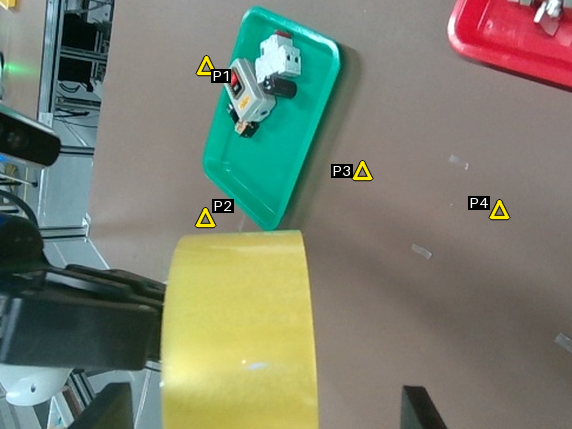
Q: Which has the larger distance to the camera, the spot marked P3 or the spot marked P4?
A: the spot marked P3
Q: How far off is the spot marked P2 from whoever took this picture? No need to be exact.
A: 998 millimeters
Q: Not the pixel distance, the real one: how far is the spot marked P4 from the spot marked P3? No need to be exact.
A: 212 millimeters
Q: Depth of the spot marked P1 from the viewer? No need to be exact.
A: 976 millimeters
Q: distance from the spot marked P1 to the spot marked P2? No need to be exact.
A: 322 millimeters
